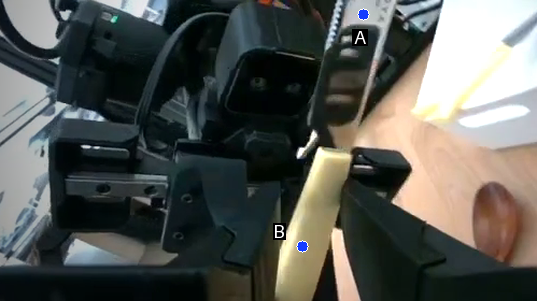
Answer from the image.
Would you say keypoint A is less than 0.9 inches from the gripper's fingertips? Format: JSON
{"result": false}
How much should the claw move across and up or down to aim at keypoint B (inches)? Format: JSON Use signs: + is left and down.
{"left_in": 0.1, "down_in": 0.5}
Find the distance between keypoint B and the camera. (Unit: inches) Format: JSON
{"result_in": 4.1}
